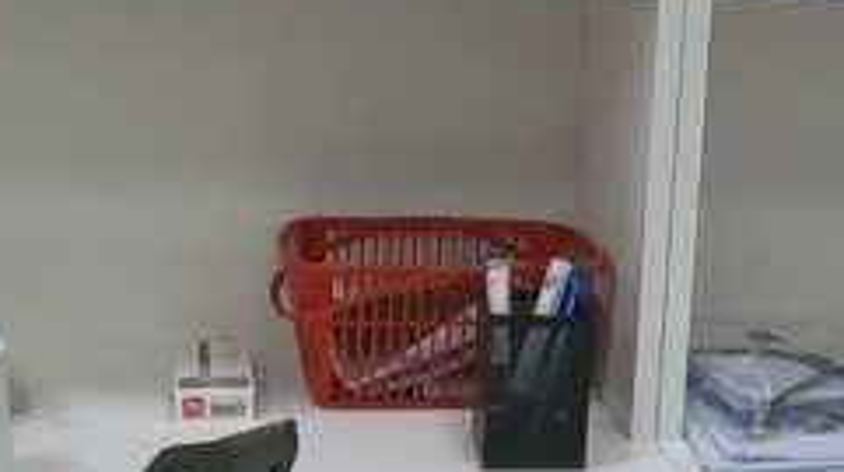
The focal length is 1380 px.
Question: Exceeds 4 centimetres in width: the pen holder at (530, 421)? Write 1 for yes and 0 for no.
Answer: 1

